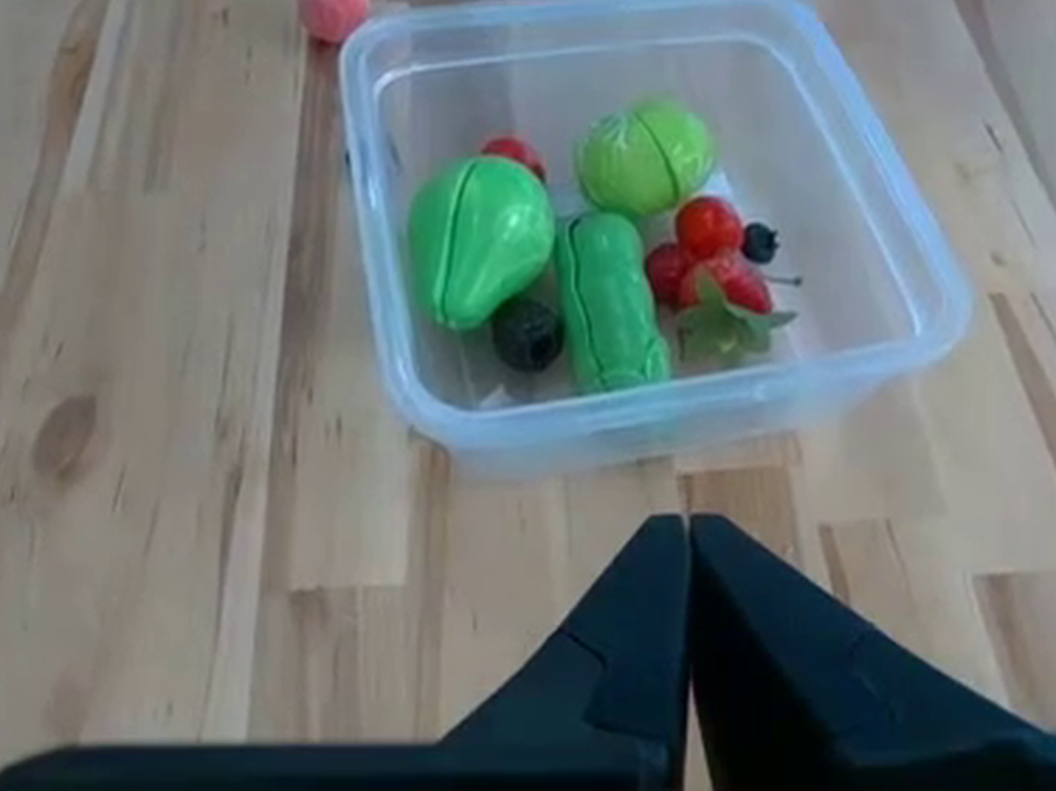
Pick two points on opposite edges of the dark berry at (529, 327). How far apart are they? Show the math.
Actual span ≈ 2.4 cm
Opposite edges: (529, 299), (529, 370)
Span in pixels = 370 − 299 = 71 px
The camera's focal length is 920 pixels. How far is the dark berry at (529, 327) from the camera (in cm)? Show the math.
Depth = focal length × actual span / span in pixels = 920 × 2.4 / 71 = 31.1 cm
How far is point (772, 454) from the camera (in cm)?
31.5
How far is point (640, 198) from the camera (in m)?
0.335
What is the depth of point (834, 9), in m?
0.448
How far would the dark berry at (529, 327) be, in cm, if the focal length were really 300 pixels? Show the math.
Depth = focal length × actual span / span in pixels = 300 × 2.4 / 71 = 10.1 cm
